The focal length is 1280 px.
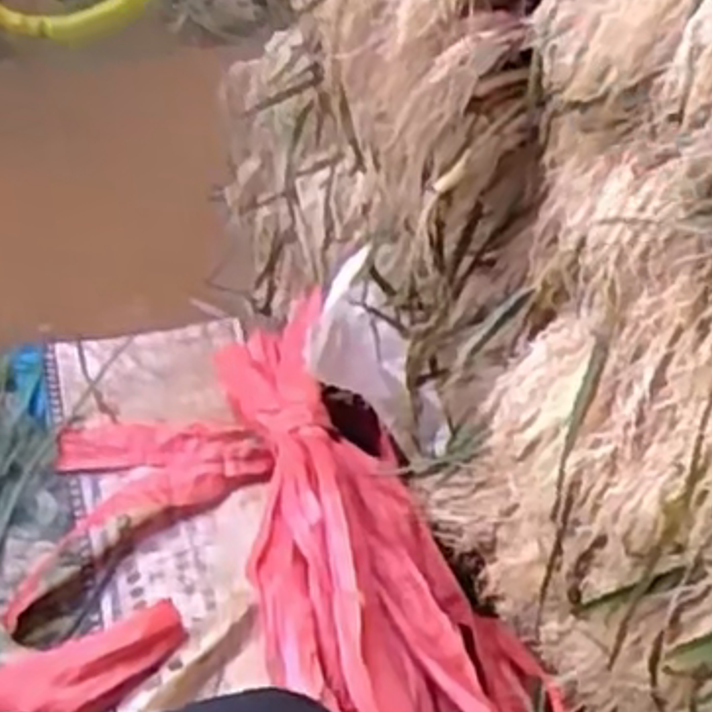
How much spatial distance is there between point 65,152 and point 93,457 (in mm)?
571

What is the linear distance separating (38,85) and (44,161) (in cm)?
11.0

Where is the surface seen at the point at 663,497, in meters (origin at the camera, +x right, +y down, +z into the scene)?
(0.161, 0.074, 0.668)

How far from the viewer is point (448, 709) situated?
0.907m

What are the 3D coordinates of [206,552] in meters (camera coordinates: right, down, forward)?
(-0.127, 0.167, 1.095)

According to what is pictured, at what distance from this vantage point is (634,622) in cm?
71.8

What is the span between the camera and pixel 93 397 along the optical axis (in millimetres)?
1275

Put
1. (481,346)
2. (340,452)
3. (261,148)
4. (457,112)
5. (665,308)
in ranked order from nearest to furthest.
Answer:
1. (665,308)
2. (457,112)
3. (481,346)
4. (340,452)
5. (261,148)

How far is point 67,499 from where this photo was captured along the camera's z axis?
3.851 feet

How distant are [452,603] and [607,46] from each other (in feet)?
1.490

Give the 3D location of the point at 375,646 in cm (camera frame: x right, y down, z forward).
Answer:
(1.4, 21.3, 94.3)

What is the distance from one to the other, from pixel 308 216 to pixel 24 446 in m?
0.357

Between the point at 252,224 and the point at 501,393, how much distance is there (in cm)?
67.0

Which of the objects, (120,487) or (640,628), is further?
(120,487)

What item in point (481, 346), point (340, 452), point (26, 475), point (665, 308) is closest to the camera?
point (665, 308)

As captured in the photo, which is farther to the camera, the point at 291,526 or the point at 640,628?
the point at 291,526

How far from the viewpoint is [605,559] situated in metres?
0.717

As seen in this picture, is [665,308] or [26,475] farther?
[26,475]

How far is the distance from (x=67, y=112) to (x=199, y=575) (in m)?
0.777

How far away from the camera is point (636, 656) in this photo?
72.8 cm

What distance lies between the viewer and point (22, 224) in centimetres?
163.3

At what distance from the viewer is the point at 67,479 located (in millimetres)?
1187

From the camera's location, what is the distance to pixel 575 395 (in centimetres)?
77.0
